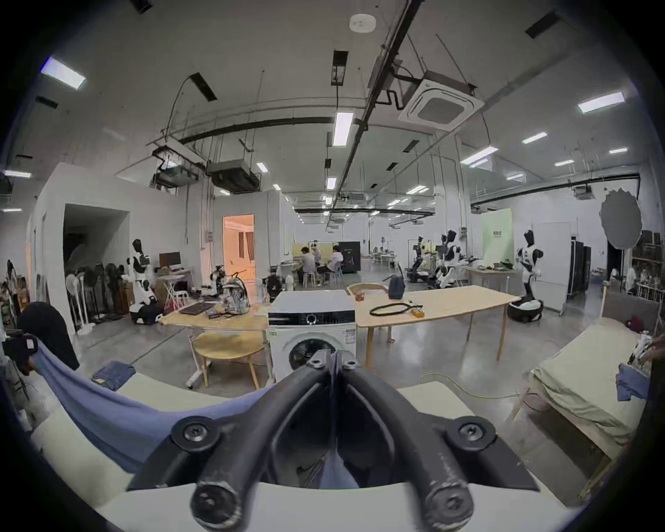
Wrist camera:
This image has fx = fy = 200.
Q1. How much distance separates the camera from point (234, 191)? Report lengths in feet.
A1. 18.1 feet

Q2. What's the range from the camera to point (446, 248)? Report lengths in feet.
A2. 12.3 feet

Q3. ok so point (188, 186) and point (199, 311), which one is further away from the camera in this shot
A3. Point (188, 186)

Q4. Which one is closer up, point (209, 247) or point (232, 296)?
A4. Point (232, 296)

Q5. From this vantage point, how far off is point (463, 375)? Report lengths in feet.
A5. 5.0 feet

